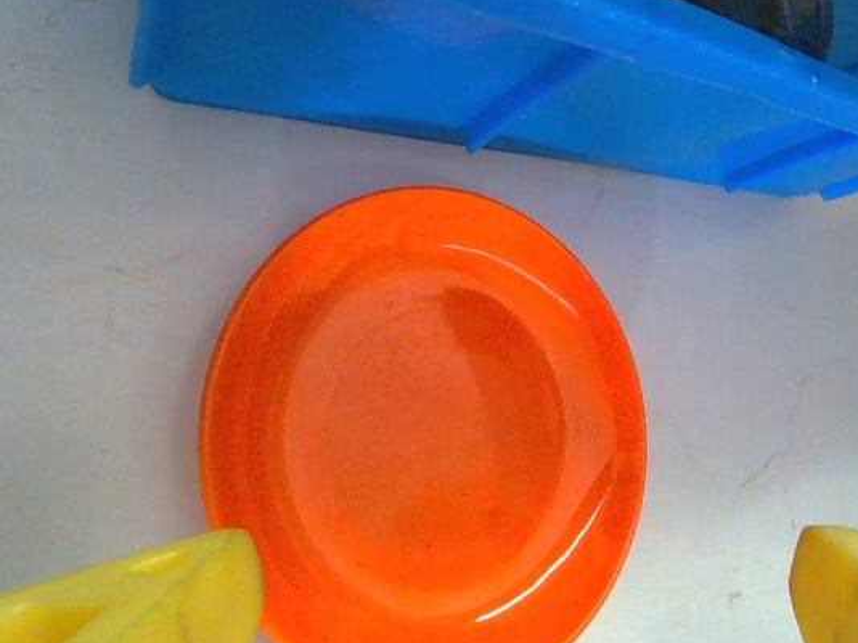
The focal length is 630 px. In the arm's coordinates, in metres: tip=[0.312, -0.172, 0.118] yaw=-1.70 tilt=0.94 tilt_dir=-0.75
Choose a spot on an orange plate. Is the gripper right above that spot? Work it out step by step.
Orange plate: pixel (423, 430)
Going straight down, the gripper lands at: (308, 535)
Error right in the picture ≈ 0.034 m
Error up in the picture ≈ 0.030 m
Picture right, in the arm's axes = (cos(yaw), sin(yaw)) = (cos(-1.70), sin(-1.70)) = (-0.129, -0.992)
Picture up, in the arm's axes = (-sin(yaw), cos(yaw)) = (0.992, -0.129)
Move = error right × picture right + error up × picture up = 0.034 × (-0.129, -0.992) + 0.030 × (0.992, -0.129) = (0.025, -0.038) m
Target = tip + move = (0.312, -0.172) + (0.025, -0.038) = (0.337, -0.210) m
Length of the move = √(0.025² + (-0.038)²) = 0.045 m
Lined up (within 0.02 m)? 0.045 ≥ 0.02, so no
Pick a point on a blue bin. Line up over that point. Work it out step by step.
Blue bin: pixel (516, 45)
Going straight down, the gripper lands at: (308, 535)
Error right in the picture ≈ 0.020 m
Error up in the picture ≈ 0.118 m
Picture right, in the arm's axes = (cos(yaw), sin(yaw)) = (cos(-1.70), sin(-1.70)) = (-0.129, -0.992)
Picture up, in the arm's axes = (-sin(yaw), cos(yaw)) = (0.992, -0.129)
Move = error right × picture right + error up × picture up = 0.020 × (-0.129, -0.992) + 0.118 × (0.992, -0.129) = (0.114, -0.035) m
Target = tip + move = (0.312, -0.172) + (0.114, -0.035) = (0.426, -0.207) m
Length of the move = √(0.114² + (-0.035)²) = 0.119 m
Already lined up (within 0.02 m)? 0.119 ≥ 0.02, so no
